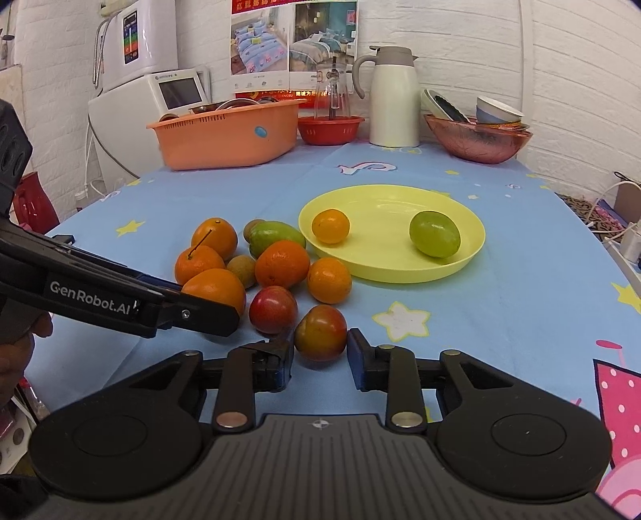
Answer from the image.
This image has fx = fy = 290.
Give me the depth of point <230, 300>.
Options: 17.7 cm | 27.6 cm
17.7 cm
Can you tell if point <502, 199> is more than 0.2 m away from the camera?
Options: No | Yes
Yes
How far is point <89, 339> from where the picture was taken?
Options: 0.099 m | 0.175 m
0.175 m
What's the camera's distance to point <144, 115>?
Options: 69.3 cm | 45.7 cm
69.3 cm
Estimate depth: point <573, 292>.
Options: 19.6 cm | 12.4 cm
19.6 cm
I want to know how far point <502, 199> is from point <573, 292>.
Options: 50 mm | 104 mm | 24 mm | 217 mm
217 mm
